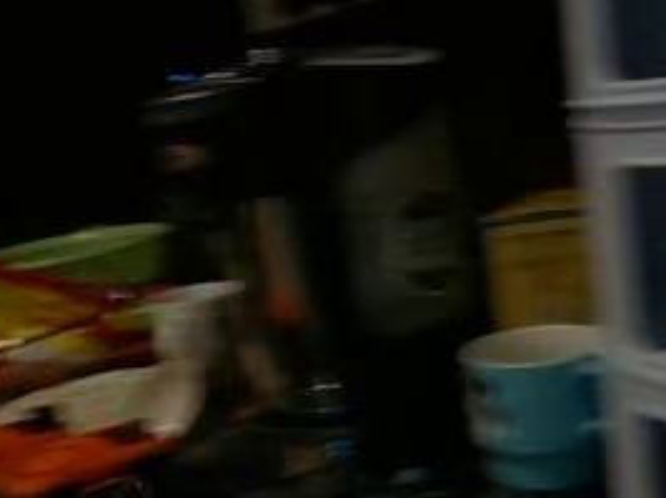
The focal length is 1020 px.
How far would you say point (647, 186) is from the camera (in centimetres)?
42.8

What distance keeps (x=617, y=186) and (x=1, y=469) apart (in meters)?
0.351

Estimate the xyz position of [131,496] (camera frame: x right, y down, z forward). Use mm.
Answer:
(-19, 24, 97)

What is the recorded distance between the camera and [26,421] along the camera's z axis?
625mm

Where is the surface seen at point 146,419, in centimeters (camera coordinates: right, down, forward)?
(-11.5, 10.5, 62.8)

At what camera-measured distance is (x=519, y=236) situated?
70.6cm

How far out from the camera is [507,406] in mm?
602

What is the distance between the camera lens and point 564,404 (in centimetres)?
58.4

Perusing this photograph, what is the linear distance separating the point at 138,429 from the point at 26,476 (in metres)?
0.094

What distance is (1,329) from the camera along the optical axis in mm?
849

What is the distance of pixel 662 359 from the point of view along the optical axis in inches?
16.50

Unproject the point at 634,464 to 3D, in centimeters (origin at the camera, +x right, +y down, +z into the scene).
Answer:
(13.4, 9.5, 44.1)

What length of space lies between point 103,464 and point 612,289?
0.919ft

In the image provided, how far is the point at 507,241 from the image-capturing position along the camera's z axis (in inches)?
27.87

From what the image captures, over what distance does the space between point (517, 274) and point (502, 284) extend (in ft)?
0.048

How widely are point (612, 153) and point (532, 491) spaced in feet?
0.840

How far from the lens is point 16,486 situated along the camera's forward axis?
1.708ft
